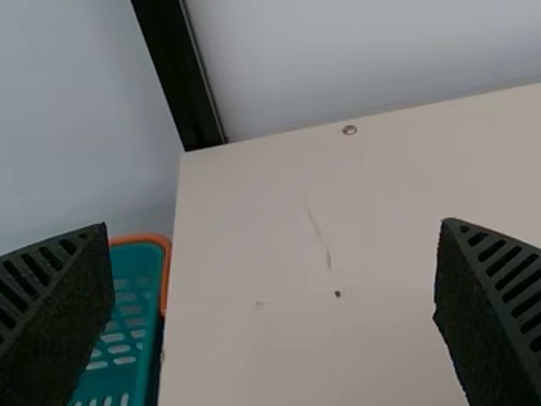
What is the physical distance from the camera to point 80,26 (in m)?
0.57

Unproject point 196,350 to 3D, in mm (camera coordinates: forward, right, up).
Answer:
(417, -51, -103)

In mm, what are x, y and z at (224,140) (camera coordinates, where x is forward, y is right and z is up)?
(620, -46, 63)

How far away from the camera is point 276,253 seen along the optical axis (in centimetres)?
47.1

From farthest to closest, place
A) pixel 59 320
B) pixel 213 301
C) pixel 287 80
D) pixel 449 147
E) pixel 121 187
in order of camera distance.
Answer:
1. pixel 121 187
2. pixel 287 80
3. pixel 449 147
4. pixel 213 301
5. pixel 59 320

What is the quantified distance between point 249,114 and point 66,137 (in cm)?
19.1

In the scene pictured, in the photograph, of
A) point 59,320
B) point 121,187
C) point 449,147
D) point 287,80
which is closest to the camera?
point 59,320

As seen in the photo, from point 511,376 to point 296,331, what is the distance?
0.33 metres

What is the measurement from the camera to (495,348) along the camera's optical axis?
0.10 m

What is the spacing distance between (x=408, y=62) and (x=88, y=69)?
31.4 centimetres

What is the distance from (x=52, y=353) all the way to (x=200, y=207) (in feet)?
1.39

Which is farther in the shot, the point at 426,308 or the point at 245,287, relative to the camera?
the point at 245,287

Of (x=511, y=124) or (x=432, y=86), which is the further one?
(x=432, y=86)

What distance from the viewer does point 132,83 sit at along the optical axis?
1.981 ft

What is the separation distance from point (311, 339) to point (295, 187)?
16.1 centimetres

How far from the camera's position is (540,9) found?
0.57 meters

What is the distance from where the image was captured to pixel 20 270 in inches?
4.42

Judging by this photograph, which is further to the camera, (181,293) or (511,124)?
(511,124)

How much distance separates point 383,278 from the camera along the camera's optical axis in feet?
1.42

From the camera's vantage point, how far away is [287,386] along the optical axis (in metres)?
0.38

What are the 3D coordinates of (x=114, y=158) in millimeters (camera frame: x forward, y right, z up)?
(659, -167, 47)

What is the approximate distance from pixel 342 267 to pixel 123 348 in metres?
0.32

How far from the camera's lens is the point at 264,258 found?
1.541 ft
